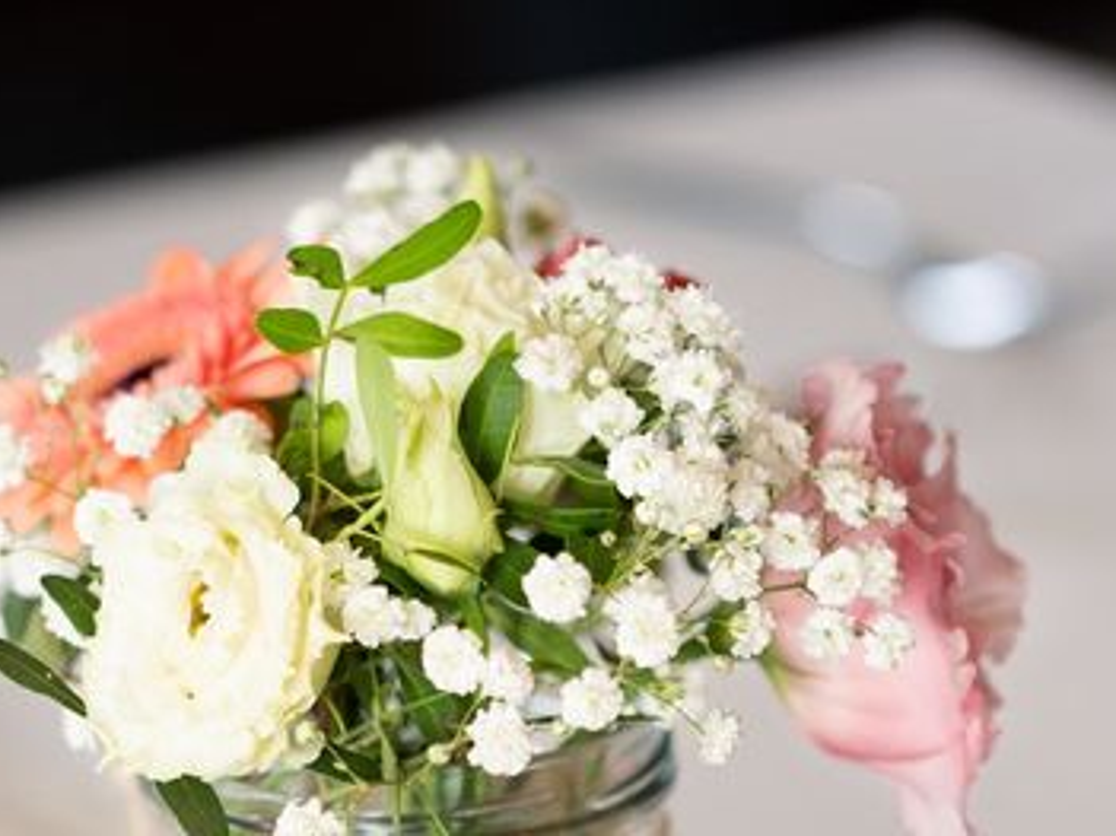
Input: To pick up the green bud at (437,503), how wide is it across, in inches? Format: JSON
Output: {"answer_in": 0.6}
Input: How long is the white rose at (208,618) physically, in inches? Format: JSON
Output: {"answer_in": 2.0}
Input: how far between the white blossom cluster at (418,201) and the silver utensil at (847,239)
Give it in inches. Format: JSON
Output: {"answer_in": 19.7}
Input: gripper aperture needed for the green leaf at (491,414), in inches? Format: JSON
Output: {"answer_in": 0.3}
Input: Measure the green bud at (437,503) for me, longest side. Give it in inches. Format: JSON
Output: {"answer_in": 1.1}
Input: Kindly provide the distance between the green leaf at (491,414) and the white rose at (208,618). Give it in inches. Format: JSON
Output: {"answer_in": 2.0}
Input: camera to the peach colored flower at (119,363) distance pls
Give it in inches. Format: JSON
Output: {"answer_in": 28.8}
